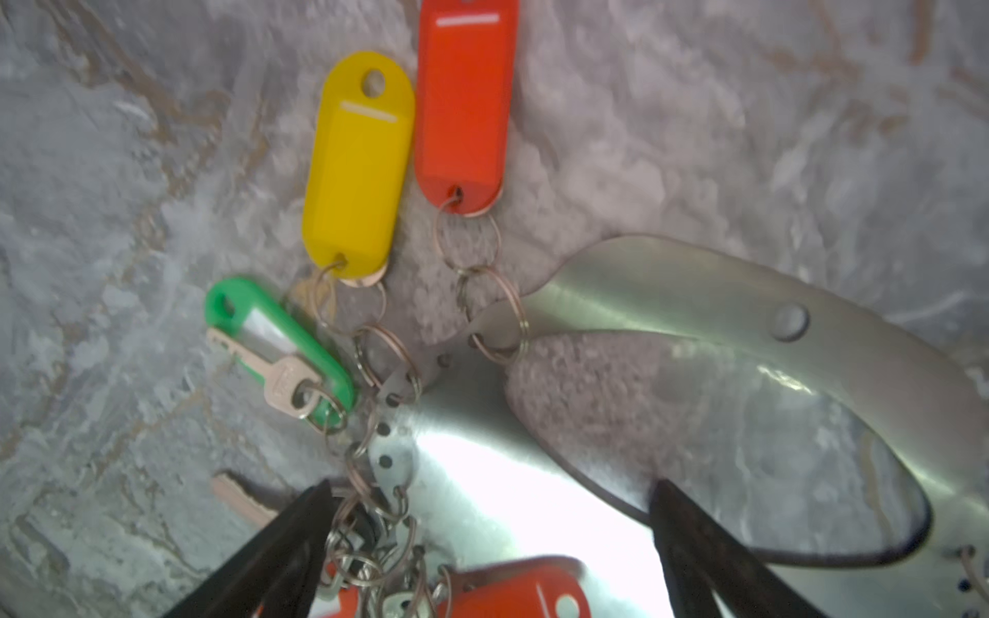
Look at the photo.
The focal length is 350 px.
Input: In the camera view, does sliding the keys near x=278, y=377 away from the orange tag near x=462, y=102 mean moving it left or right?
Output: left
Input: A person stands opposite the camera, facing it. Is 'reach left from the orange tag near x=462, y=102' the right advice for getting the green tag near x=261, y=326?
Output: no
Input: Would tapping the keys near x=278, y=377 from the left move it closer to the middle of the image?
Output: yes
